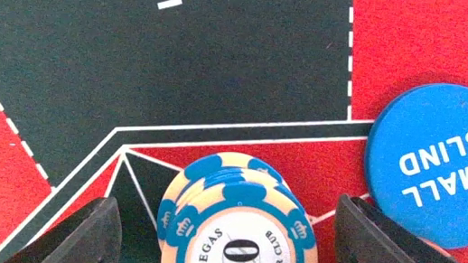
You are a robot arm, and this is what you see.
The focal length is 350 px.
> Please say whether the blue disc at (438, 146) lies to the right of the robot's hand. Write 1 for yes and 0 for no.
1
